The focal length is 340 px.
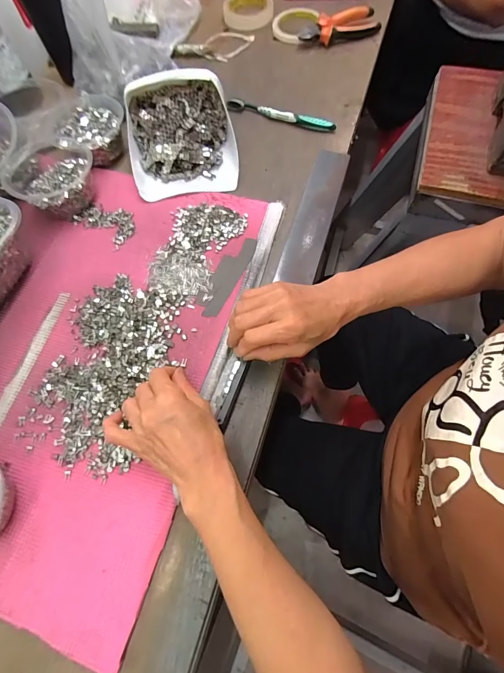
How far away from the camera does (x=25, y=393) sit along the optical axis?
39.5 cm

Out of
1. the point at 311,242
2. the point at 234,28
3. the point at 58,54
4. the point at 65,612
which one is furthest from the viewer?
the point at 234,28

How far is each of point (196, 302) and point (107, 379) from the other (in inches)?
5.38

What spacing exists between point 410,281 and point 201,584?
0.365m

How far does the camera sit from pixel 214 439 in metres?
0.320

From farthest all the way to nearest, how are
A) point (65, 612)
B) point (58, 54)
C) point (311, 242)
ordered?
point (58, 54), point (311, 242), point (65, 612)

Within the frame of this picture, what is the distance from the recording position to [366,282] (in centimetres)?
36.7

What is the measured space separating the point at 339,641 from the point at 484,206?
0.576m

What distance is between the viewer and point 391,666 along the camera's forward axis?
2.397 feet

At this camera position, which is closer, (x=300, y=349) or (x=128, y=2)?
(x=300, y=349)

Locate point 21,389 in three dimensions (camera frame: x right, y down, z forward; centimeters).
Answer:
(-27.0, 5.9, 39.8)

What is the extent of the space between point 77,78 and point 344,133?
1.464 ft

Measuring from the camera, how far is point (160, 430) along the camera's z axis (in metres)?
0.310

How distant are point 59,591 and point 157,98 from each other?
2.014 ft

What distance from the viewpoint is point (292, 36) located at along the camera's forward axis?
1.988 ft

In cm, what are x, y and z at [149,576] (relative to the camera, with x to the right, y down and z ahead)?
(-9.7, 22.2, 33.5)

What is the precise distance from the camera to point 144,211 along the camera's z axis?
47.7cm

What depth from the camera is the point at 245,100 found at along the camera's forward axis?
54.5 centimetres

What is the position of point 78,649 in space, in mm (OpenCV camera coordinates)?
(-153, 271, 315)

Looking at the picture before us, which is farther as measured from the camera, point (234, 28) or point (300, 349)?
point (234, 28)

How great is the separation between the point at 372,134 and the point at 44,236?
139.3cm

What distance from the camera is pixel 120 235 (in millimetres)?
463

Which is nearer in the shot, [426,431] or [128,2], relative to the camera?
[426,431]
